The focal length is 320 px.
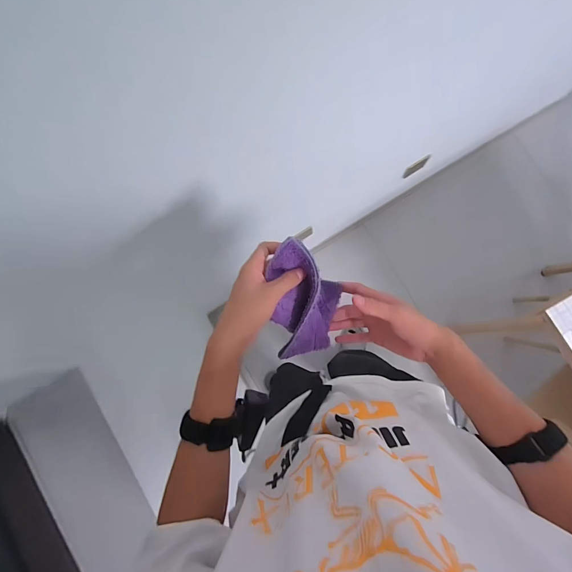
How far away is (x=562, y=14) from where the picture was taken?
105.8 centimetres

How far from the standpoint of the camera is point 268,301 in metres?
0.371

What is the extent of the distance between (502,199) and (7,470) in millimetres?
1764

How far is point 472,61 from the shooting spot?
1.142 meters

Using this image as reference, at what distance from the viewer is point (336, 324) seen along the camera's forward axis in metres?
0.486

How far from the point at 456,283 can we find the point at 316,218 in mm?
718

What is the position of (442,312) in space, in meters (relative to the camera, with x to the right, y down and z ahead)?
(0.683, 0.116, 1.377)

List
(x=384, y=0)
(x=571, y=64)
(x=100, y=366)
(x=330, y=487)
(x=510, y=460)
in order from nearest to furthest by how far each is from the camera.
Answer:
(x=330, y=487) < (x=510, y=460) < (x=100, y=366) < (x=384, y=0) < (x=571, y=64)

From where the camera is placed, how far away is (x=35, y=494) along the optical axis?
0.573 metres

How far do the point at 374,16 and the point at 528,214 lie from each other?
3.255 feet

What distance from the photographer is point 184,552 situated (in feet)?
0.961

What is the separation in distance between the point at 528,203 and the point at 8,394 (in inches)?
70.35

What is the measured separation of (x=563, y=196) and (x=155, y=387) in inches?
66.72

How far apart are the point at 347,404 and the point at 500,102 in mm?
1421

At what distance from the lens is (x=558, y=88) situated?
121.4cm

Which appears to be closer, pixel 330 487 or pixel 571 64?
pixel 330 487

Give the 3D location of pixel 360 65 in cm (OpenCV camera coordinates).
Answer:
(23.3, -68.4, 101.7)

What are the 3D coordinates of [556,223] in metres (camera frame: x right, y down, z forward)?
(1.144, -0.262, 1.325)

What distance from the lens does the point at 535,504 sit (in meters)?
0.321

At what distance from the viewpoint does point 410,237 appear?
141.7 centimetres

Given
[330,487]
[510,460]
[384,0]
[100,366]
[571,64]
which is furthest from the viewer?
[571,64]

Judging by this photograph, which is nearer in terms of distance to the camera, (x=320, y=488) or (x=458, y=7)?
(x=320, y=488)

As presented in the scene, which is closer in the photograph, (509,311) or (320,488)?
(320,488)
